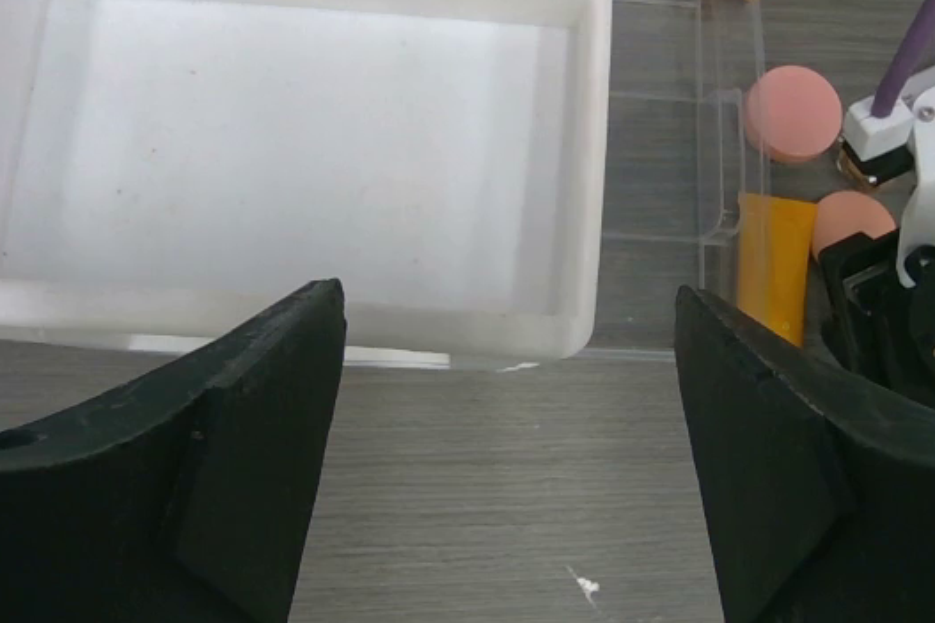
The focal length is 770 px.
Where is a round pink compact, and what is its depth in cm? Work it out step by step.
Pixel: (793, 110)
Opposite edges: (793, 66), (793, 162)
Size in the image = 162 - 66 = 96 px
Physical size: about 5.7 cm
Distance from the camera = focal length * physical size / size in the image = 770 * 5.7 / 96 = 45.7 cm
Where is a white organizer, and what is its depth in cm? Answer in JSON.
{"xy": [203, 70], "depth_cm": 21.6}
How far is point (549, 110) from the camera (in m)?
0.22
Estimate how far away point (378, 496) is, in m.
0.39
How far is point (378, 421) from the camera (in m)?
0.40
